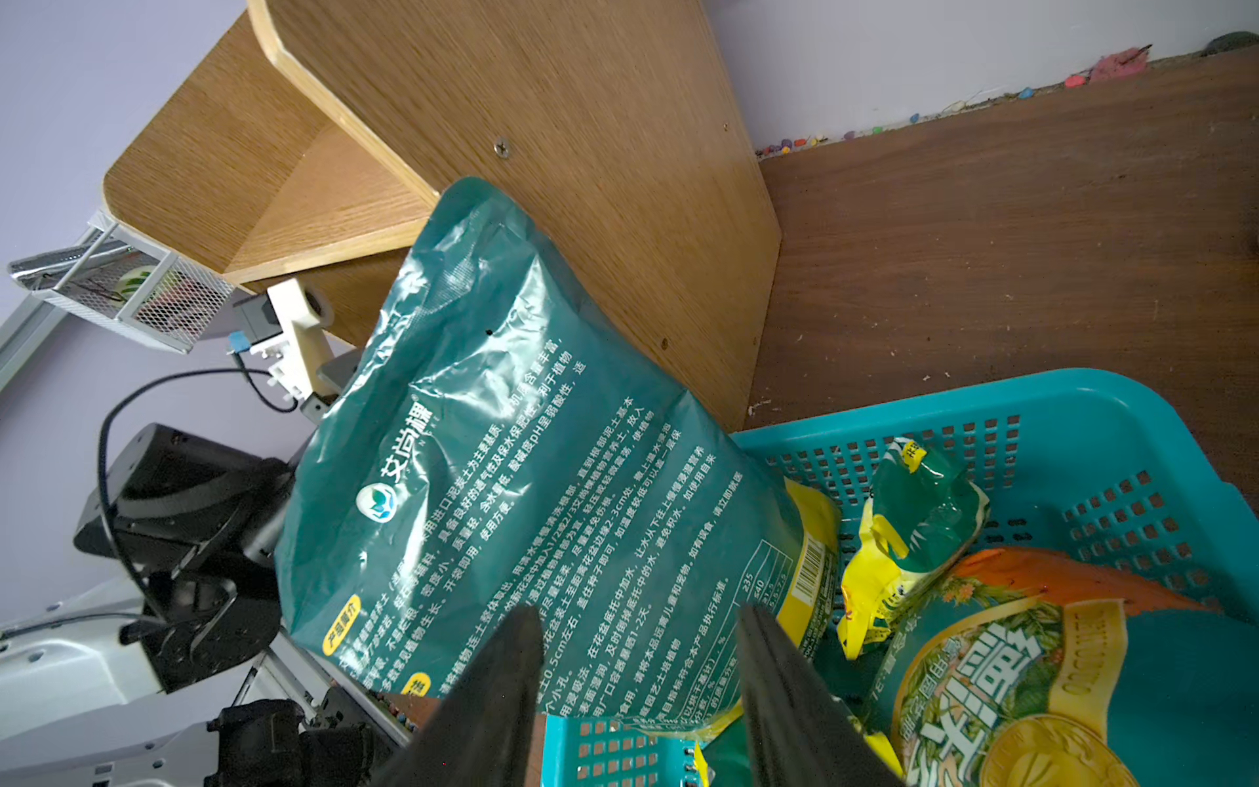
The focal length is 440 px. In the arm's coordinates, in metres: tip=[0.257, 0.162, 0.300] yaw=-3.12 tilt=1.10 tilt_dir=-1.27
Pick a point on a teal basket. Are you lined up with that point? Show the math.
Teal basket: at (1082, 454)
Where the gripper would land if lowered straight down: (831, 673)
Error right in the image ≈ 0.163 m
Error up in the image ≈ 0.096 m
Image right, in the arm's axes = (cos(yaw), sin(yaw)) = (cos(-3.12), sin(-3.12)) = (-1.000, -0.022)
Image up, in the arm's axes = (-sin(yaw), cos(yaw)) = (0.022, -1.000)
Move = error right × image right + error up × image up = 0.163 × (-1.000, -0.022) + 0.096 × (0.022, -1.000) = (-0.161, -0.100) m
New position = tip + move = (0.257, 0.162) + (-0.161, -0.100) = (0.096, 0.062) m
Length of the move = √((-0.161)² + (-0.100)²) = 0.190 m
Lined up (within 0.02 m)? 0.190 ≥ 0.02, so no
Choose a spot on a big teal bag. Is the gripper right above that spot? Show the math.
Big teal bag: at (513, 471)
Where the gripper would land if lowered straight down: (831, 673)
Error right in the image ≈ -0.079 m
Error up in the image ≈ 0.063 m
Image right, in the arm's axes = (cos(yaw), sin(yaw)) = (cos(-3.12), sin(-3.12)) = (-1.000, -0.022)
Image up, in the arm's axes = (-sin(yaw), cos(yaw)) = (0.022, -1.000)
Move = error right × image right + error up × image up = -0.079 × (-1.000, -0.022) + 0.063 × (0.022, -1.000) = (0.080, -0.061) m
New position = tip + move = (0.257, 0.162) + (0.080, -0.061) = (0.337, 0.101) m
Length of the move = √(0.080² + (-0.061)²) = 0.101 m
Lined up (within 0.02 m)? 0.101 ≥ 0.02, so no
